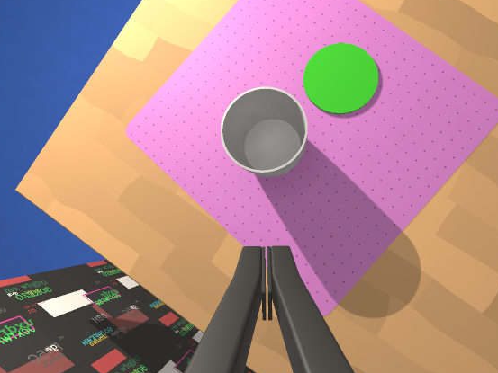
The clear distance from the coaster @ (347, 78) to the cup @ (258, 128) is 1.4 in.
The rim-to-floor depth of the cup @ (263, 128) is 3.0 in.
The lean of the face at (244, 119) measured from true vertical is 6°.
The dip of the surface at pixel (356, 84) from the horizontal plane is 0°.
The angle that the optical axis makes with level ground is 78°.
